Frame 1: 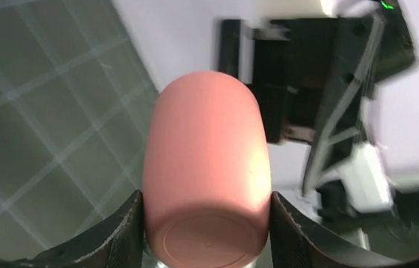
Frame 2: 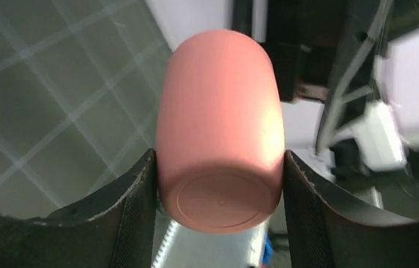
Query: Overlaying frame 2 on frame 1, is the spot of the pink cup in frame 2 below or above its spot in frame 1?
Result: above
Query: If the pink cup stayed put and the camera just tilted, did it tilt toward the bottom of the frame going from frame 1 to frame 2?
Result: yes
